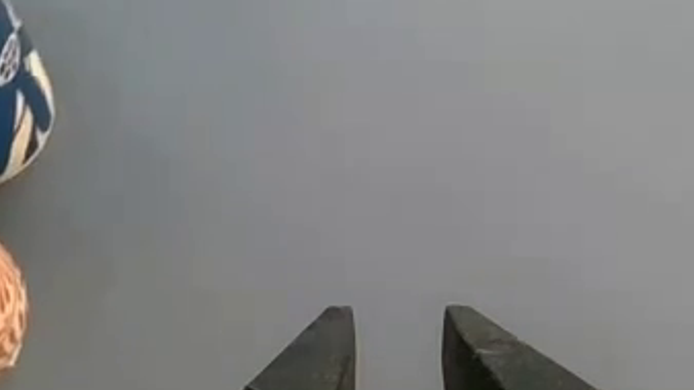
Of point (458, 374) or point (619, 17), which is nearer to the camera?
point (458, 374)

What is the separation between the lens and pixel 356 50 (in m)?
0.311

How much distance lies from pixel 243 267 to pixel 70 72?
0.422ft

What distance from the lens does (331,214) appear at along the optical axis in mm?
281

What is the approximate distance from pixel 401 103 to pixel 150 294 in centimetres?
13.6

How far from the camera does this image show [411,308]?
0.264m

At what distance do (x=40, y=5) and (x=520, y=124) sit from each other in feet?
0.777

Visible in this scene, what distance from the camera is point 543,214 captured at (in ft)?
0.908

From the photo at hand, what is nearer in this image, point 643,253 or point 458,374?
point 458,374

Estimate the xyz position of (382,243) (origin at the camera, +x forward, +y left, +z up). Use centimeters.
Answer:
(27.5, -1.5, -2.0)

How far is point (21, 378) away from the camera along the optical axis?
0.260 m

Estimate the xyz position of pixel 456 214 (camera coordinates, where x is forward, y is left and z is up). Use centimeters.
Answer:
(27.8, -4.6, -0.9)

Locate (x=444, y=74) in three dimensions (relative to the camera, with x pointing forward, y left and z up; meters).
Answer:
(0.304, -0.044, 0.054)

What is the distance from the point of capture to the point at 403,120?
11.66 inches

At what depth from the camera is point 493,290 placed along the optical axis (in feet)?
0.871

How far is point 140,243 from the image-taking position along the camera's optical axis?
0.279m

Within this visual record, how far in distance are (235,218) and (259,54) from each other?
0.268 feet

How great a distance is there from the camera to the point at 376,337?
26.0 cm

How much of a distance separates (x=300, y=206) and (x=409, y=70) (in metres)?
0.081

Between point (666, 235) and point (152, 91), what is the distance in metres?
0.233
